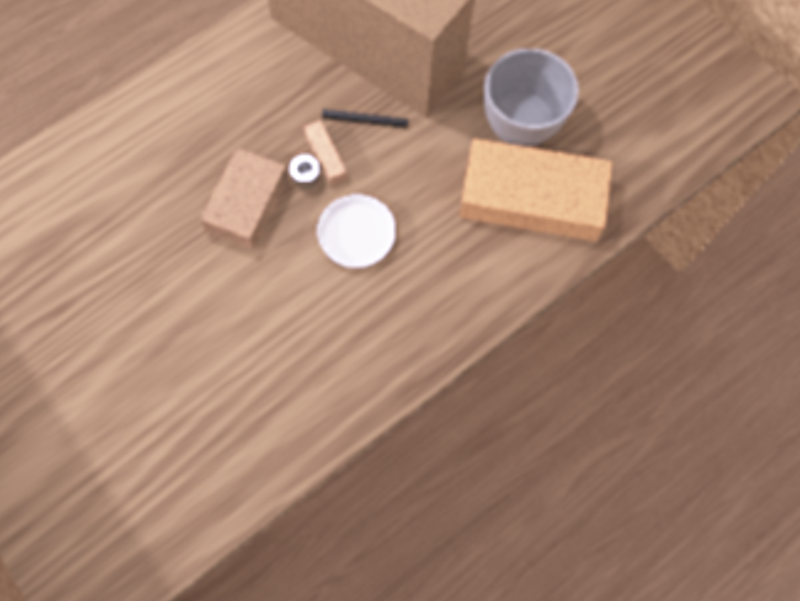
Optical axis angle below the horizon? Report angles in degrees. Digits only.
72
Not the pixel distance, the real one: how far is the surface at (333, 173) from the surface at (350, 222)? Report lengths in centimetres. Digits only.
6.0
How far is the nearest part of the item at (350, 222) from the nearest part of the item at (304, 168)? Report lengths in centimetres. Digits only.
3.7
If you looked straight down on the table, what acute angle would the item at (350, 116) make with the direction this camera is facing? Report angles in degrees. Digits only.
86
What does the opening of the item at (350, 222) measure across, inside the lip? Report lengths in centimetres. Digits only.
8.3
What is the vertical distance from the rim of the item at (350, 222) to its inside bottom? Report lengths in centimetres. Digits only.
1.3
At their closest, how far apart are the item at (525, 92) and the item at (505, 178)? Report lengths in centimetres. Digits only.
0.9
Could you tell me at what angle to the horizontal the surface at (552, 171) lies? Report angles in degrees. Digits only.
0
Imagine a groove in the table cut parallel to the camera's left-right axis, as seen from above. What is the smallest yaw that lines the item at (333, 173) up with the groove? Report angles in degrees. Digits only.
65
